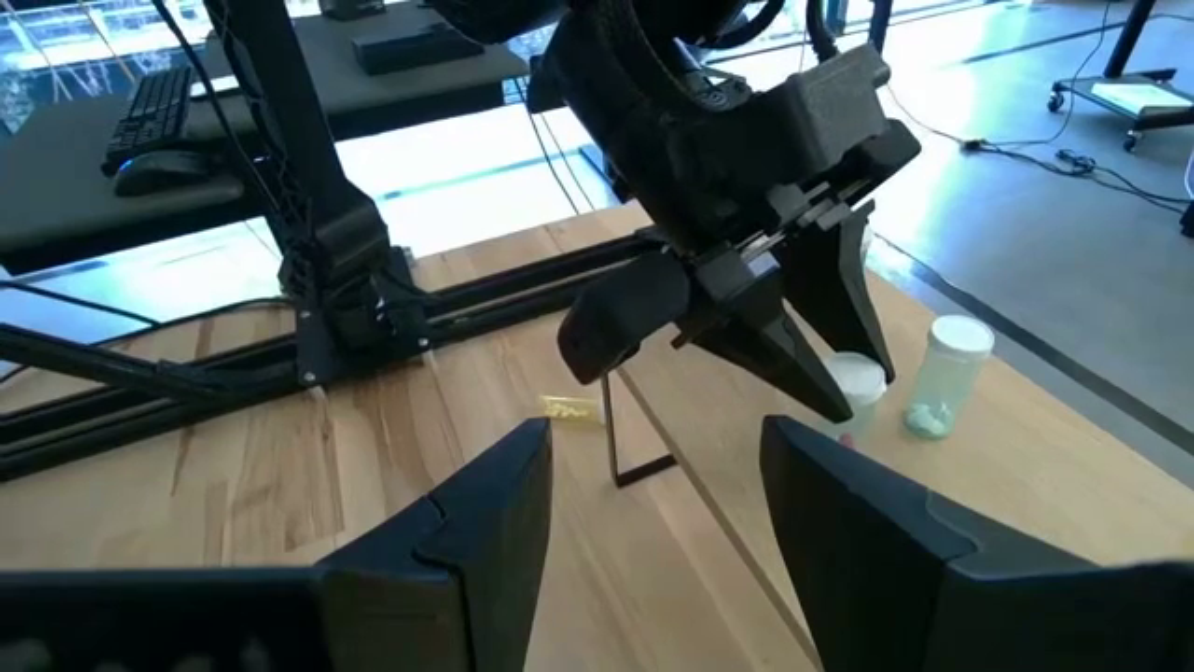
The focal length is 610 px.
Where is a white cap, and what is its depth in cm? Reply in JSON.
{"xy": [959, 335], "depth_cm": 27.5}
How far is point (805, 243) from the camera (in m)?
0.29
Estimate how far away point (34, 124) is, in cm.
101.7
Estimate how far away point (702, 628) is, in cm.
38.5
